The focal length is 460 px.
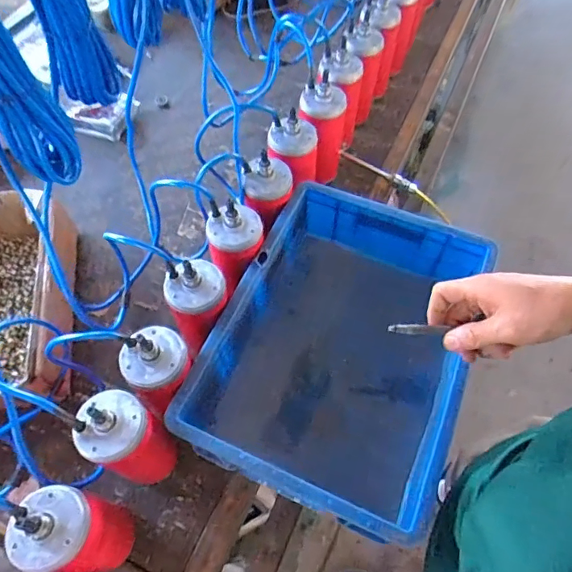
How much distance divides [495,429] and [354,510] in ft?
3.536

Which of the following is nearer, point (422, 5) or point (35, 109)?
point (35, 109)

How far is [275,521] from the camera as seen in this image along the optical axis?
0.589 meters

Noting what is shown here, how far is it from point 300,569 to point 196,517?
0.787 m

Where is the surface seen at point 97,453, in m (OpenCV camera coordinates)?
(-0.192, 0.170, 0.468)

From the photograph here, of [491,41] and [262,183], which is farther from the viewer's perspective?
[491,41]

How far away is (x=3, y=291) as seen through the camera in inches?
29.00

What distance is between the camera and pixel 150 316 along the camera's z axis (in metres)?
0.747

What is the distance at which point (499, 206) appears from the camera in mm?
1934

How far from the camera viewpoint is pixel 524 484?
14.50 inches

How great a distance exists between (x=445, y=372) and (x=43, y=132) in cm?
51.1

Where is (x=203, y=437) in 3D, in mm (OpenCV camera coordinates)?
(-91, 167, 508)

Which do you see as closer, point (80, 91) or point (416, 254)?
point (80, 91)

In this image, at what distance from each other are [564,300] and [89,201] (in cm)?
78.3

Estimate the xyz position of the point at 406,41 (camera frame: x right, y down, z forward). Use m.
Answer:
(0.313, -0.635, 1.196)

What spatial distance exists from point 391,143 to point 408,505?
67.5 cm

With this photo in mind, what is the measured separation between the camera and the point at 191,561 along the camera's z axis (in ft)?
1.873

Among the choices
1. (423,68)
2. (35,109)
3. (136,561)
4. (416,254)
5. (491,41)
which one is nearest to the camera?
(35,109)

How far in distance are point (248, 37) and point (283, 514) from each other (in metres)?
0.841

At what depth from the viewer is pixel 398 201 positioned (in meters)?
0.868

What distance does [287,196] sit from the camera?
0.659 meters

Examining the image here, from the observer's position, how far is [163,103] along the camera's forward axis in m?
0.975

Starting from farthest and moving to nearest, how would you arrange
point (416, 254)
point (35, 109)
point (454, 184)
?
1. point (454, 184)
2. point (416, 254)
3. point (35, 109)
